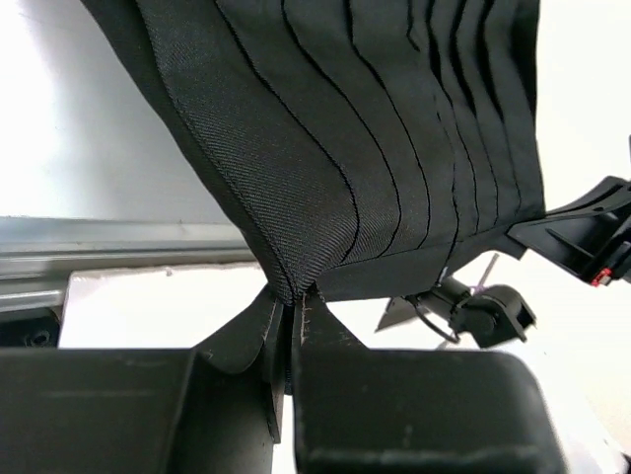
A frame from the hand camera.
Operator: Where along the depth axis is pixel (628, 338), counting from the camera (cm)? Roughly is fine.
Robot: 68 centimeters
Operator: Depth of pixel (230, 347) from the viewer (cm)? Roughly is fine.
Robot: 8 centimeters
Operator: Which object has the greater depth, pixel (629, 360) or pixel (348, 441)?
Robot: Pixel (629, 360)
Operator: Who's farther from the camera here, pixel (94, 345) or pixel (346, 338)?
Robot: Pixel (94, 345)
Operator: Between pixel (628, 338) and pixel (346, 338), how far is it (cm)? Roughly is fine.
Robot: 83 centimeters
Operator: So how far away from us is pixel (521, 334) in this picture (cm)? Roughly is fine.
Robot: 50 centimeters
